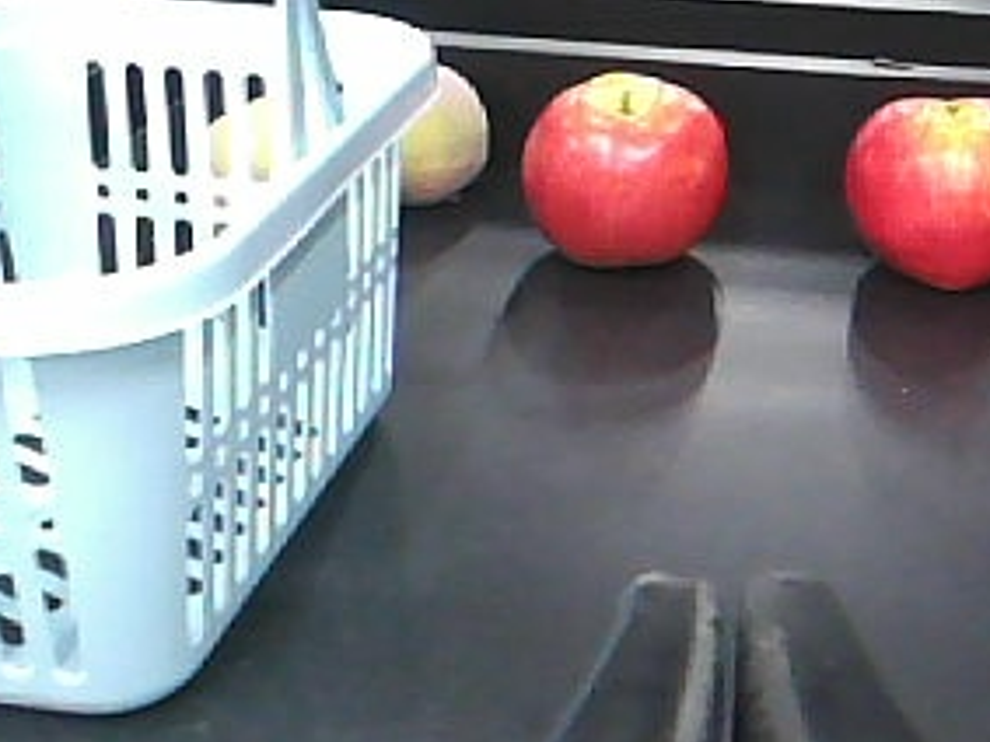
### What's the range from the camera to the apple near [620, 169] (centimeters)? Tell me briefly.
From the viewpoint of this photo, the apple near [620, 169] is 79.2 centimeters away.

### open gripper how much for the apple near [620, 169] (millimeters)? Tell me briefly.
The true width of the apple near [620, 169] is 96 millimeters.

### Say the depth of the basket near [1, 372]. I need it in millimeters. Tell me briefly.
Seen from the camera, the basket near [1, 372] lies at a depth of 460 millimeters.

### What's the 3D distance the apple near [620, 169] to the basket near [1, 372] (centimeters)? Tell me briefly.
Measured in 3D, the distance from the apple near [620, 169] to the basket near [1, 372] is 37.0 centimeters.

